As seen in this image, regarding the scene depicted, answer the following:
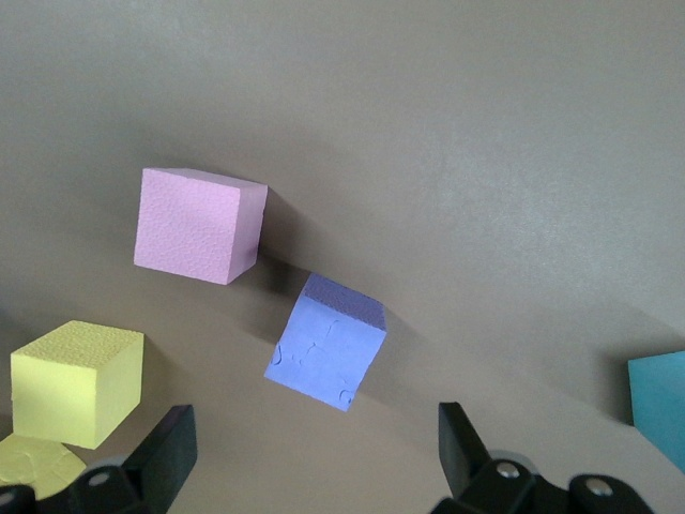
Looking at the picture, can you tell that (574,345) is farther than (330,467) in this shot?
No

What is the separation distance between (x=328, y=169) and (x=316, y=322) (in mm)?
110

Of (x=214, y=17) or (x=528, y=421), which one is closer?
(x=214, y=17)

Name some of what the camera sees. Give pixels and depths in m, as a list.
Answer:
- purple block (326, 342): 0.259 m

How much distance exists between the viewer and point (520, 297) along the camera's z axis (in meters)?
0.306

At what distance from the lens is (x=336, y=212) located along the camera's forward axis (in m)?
0.300

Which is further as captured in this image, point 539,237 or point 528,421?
point 528,421

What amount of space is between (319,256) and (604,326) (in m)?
0.218

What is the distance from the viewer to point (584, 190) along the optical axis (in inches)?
11.28

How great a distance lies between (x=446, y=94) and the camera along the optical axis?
0.279m

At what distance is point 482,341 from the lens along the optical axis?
0.315m

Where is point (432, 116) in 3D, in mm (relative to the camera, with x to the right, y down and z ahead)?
(60, -97, 282)

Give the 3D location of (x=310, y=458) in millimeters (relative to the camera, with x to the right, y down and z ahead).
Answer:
(-28, 168, 345)

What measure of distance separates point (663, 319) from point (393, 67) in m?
0.267

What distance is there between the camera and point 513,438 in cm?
33.0

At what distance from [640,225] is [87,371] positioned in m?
0.392

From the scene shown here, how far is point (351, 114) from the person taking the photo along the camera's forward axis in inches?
11.22

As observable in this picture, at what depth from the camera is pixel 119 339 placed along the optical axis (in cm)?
31.4
